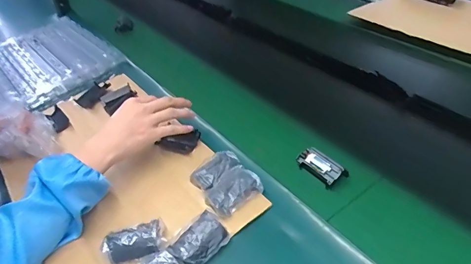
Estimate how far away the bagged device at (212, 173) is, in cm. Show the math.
Endpoints: (193, 184), (235, 154)
Actual size ≈ 7.9 cm
Size in pixels = √((235 − 193)² + (184 − 154)²) = 52 px
Focal length ≈ 360 px
Distance = focal length × actual size / size in pixels = 360 × 7.9 / 52 = 54.7 cm
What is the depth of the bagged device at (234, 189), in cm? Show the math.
Endpoints: (209, 206), (255, 173)
Actual size ≈ 8.1 cm
Size in pixels = √((255 − 209)² + (206 − 173)²) = 57 px
Distance = focal length × actual size / size in pixels = 360 × 8.1 / 57 = 51.2 cm
